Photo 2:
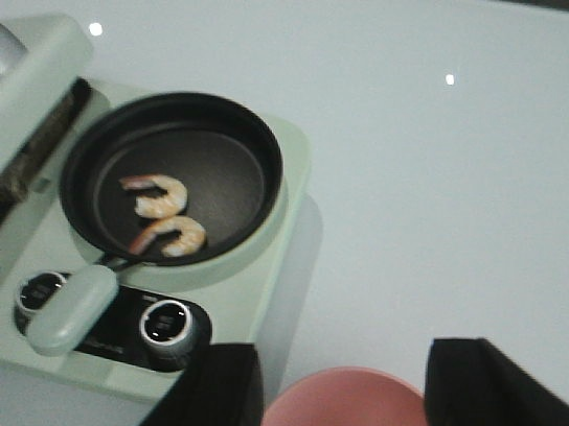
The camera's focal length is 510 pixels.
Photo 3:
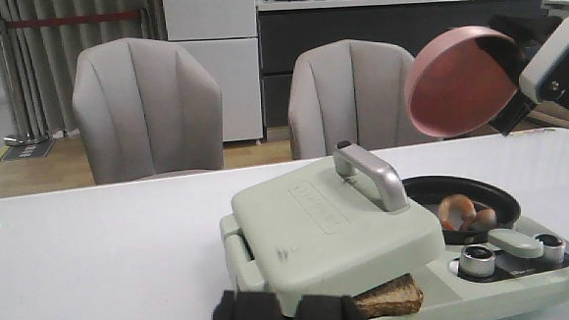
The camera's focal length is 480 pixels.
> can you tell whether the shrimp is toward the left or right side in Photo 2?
Left
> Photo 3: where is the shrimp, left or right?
Right
